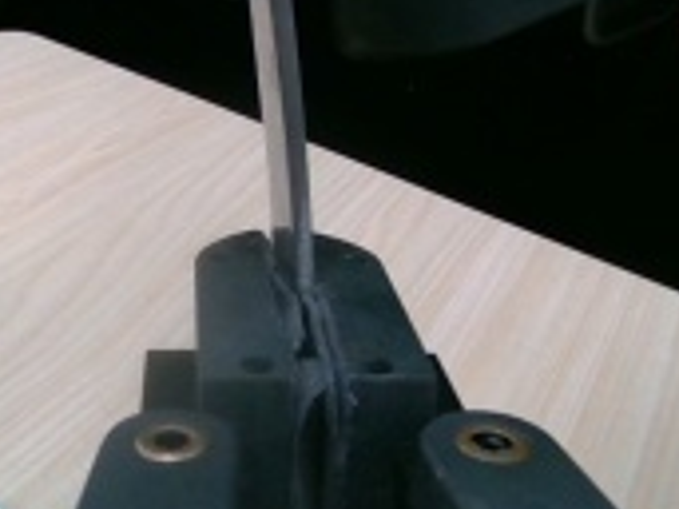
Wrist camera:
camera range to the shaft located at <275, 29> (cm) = 8.7
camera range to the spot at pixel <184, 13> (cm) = 122.0
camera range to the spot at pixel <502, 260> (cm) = 49.7
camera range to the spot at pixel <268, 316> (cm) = 8.7
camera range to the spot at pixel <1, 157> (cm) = 46.9
